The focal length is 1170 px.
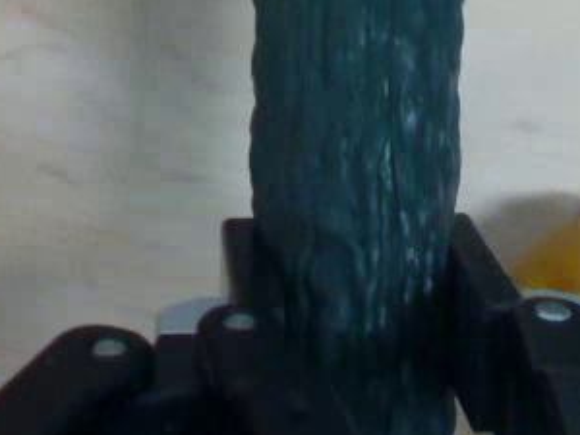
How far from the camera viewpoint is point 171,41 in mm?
267

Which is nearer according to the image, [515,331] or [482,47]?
[515,331]

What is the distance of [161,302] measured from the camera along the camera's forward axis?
26.5 centimetres

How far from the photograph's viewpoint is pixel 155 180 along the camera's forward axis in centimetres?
26.6

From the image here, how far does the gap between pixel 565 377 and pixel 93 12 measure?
0.545 feet

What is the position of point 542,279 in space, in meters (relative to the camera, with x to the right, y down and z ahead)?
(0.049, 0.012, 0.238)

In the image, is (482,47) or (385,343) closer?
(385,343)

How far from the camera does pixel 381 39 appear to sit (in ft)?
0.552

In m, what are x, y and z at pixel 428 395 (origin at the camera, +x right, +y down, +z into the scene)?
(0.020, 0.027, 0.181)

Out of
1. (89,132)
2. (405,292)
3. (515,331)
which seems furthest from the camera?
(89,132)

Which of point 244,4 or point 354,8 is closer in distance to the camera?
point 354,8

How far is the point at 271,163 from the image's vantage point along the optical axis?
7.04 inches

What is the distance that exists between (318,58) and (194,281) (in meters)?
0.106

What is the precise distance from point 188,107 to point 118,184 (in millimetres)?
24

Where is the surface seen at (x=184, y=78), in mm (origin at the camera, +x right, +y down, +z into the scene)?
(-24, -32, 267)

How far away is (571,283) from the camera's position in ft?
0.767

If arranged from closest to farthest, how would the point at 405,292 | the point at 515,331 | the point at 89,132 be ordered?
the point at 515,331 < the point at 405,292 < the point at 89,132

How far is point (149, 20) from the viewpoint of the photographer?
0.874 feet

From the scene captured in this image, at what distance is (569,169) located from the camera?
0.909ft

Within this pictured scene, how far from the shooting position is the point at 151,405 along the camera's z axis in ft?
0.467

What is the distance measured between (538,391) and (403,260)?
0.048m

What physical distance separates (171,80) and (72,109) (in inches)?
0.93

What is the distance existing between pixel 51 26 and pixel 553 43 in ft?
0.380
